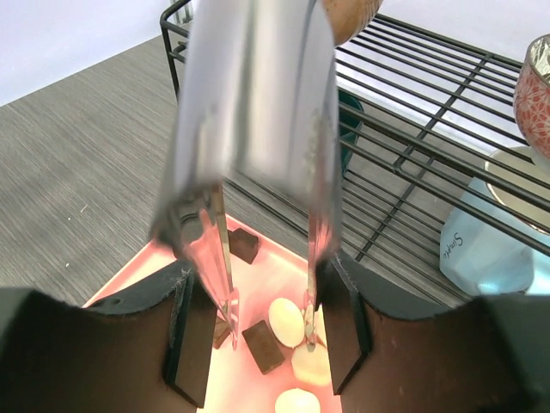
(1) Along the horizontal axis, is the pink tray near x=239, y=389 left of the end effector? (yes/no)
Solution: yes
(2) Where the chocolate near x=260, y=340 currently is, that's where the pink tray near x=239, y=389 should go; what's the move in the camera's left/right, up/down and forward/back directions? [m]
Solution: right by 0.016 meters, up by 0.033 meters, forward by 0.013 meters
